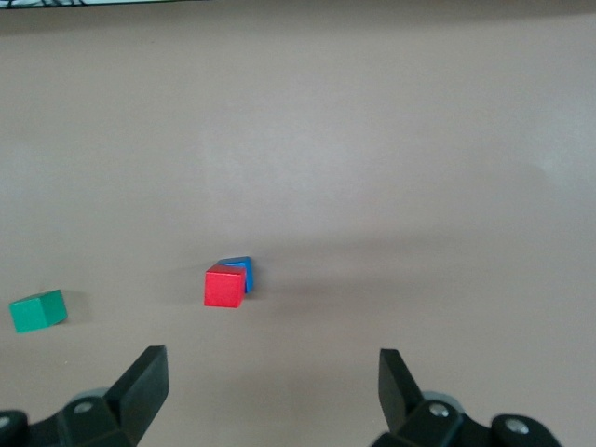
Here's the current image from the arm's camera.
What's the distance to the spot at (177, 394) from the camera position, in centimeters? 60.8 centimeters.
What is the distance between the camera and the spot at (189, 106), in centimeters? 56.7 centimeters.
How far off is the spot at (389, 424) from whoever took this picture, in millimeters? 133 millimeters.
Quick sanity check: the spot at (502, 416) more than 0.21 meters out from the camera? No.
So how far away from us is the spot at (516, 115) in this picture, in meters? 0.565 meters.
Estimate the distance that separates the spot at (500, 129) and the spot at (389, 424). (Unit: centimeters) 56.6 centimeters.
